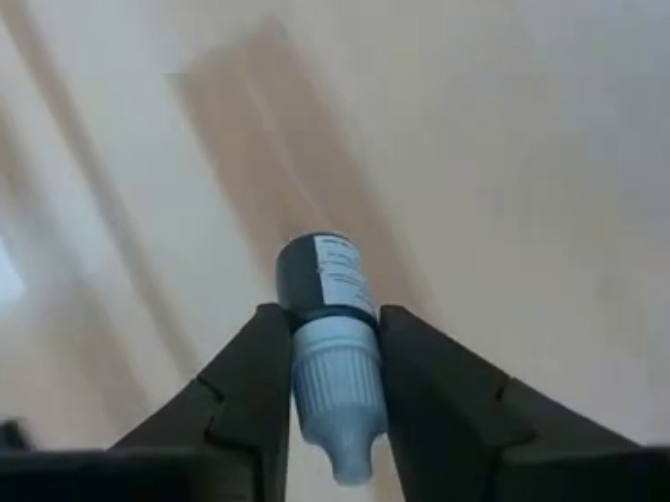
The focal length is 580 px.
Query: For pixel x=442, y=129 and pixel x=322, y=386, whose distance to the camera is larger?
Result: pixel x=442, y=129
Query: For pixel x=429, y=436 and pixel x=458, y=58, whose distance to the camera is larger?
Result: pixel x=458, y=58
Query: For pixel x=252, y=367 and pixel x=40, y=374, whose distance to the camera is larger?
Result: pixel x=40, y=374
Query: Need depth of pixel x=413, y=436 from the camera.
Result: 8.5 centimetres
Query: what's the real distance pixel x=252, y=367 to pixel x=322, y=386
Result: 1.5 centimetres
